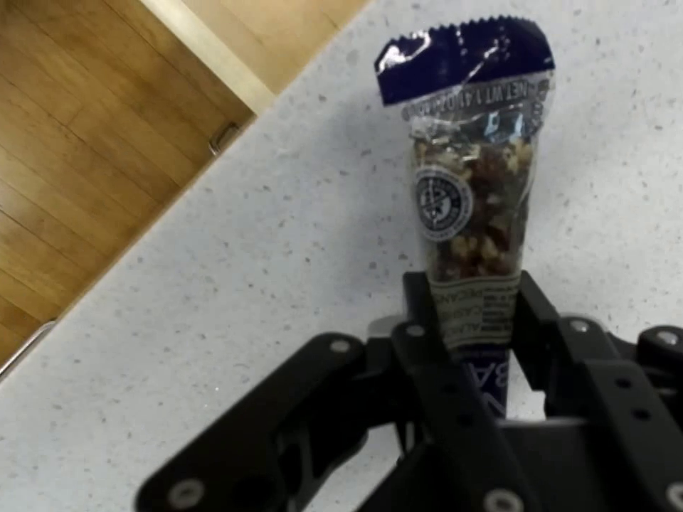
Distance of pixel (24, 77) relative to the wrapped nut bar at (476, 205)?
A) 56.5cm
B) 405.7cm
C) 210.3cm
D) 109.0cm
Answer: D)
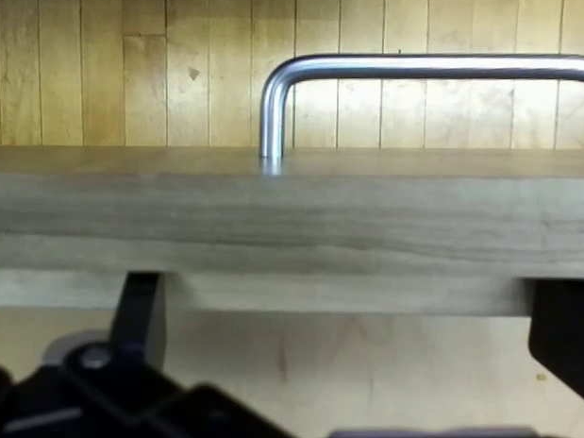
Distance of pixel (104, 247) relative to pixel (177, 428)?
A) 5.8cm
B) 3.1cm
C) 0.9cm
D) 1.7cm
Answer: A)
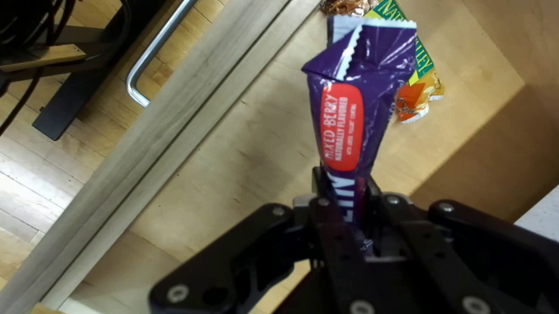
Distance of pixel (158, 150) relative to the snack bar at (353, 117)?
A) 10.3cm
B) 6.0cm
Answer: A)
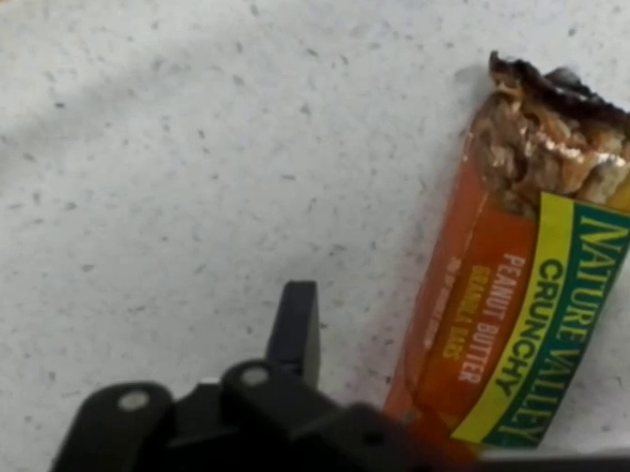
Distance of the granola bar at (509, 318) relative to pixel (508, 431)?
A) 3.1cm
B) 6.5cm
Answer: A)
